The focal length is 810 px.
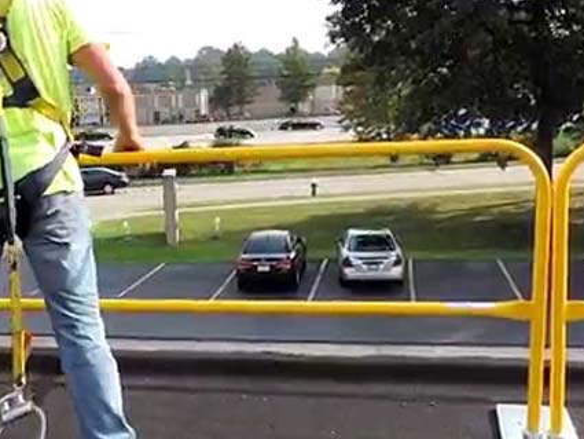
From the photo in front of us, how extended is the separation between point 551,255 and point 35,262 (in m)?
1.49

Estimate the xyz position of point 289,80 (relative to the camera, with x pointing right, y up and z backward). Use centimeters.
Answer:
(-31, 1259, -7384)

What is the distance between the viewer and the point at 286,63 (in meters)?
74.4

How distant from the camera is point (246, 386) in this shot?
126 inches

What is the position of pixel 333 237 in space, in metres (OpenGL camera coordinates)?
(1.26, -0.56, -25.32)

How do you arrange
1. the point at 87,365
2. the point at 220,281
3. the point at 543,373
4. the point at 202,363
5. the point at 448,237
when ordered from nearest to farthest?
1. the point at 87,365
2. the point at 543,373
3. the point at 202,363
4. the point at 220,281
5. the point at 448,237

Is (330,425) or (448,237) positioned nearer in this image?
(330,425)

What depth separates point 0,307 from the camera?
3062 millimetres

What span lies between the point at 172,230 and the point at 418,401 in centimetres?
2212

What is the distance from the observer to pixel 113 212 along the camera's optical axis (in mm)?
32096

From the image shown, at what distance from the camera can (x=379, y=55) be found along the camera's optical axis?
73.6ft

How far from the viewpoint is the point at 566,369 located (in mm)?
3166

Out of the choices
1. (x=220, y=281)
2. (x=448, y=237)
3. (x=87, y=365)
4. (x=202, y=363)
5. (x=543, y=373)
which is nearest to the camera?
(x=87, y=365)

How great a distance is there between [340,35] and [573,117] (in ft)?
21.9

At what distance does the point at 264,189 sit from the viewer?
120 ft

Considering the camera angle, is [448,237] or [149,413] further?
[448,237]

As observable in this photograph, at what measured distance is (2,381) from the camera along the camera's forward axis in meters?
3.31

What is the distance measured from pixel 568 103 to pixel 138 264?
1227 centimetres

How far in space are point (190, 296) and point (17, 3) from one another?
55.2 ft

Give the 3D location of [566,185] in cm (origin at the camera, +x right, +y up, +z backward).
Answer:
(78, 10, -239)

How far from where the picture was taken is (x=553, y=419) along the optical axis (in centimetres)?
257

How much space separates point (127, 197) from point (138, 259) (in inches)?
547

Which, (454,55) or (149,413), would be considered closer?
(149,413)
